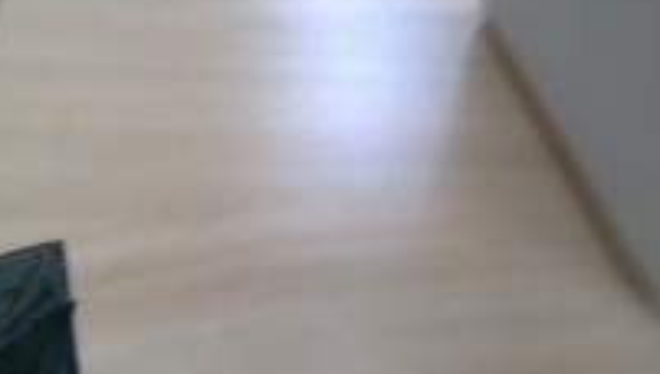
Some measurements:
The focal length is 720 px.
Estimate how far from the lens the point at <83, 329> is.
Around 16.4 cm.
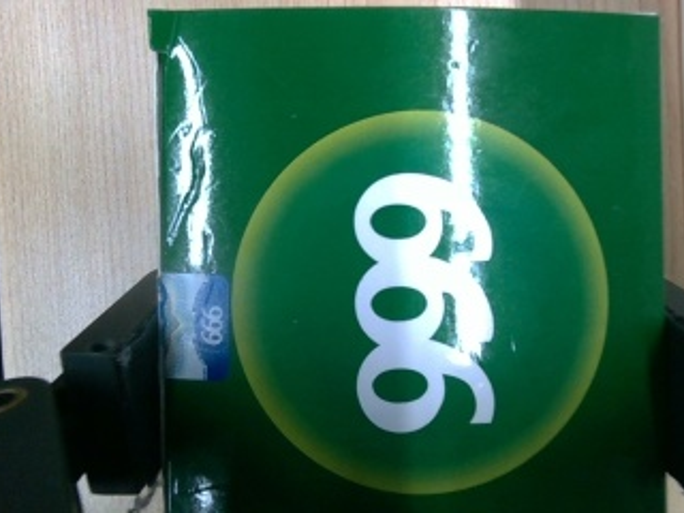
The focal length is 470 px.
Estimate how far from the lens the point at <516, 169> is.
Around 5.9 cm.
